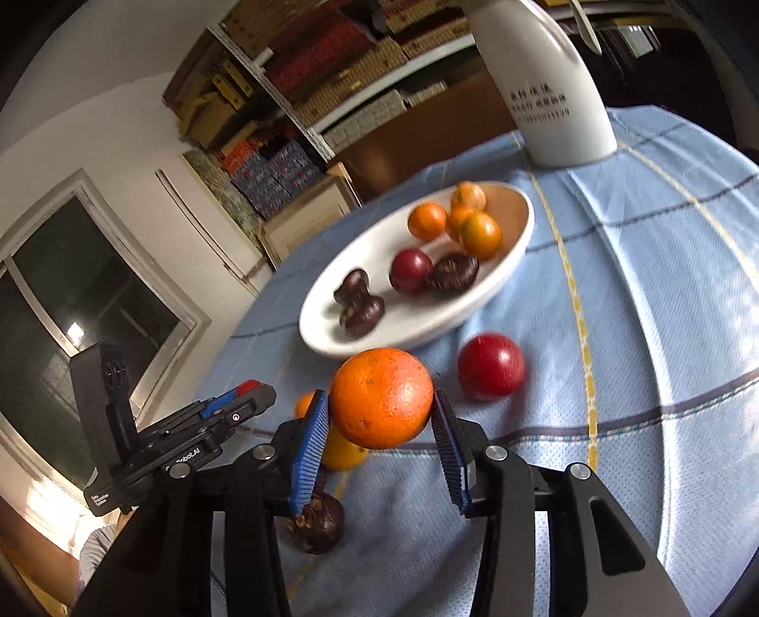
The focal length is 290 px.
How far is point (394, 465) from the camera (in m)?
0.163
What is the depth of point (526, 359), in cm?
15.9
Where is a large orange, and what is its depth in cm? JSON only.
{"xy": [380, 395], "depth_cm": 10.8}
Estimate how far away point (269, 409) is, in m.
0.291
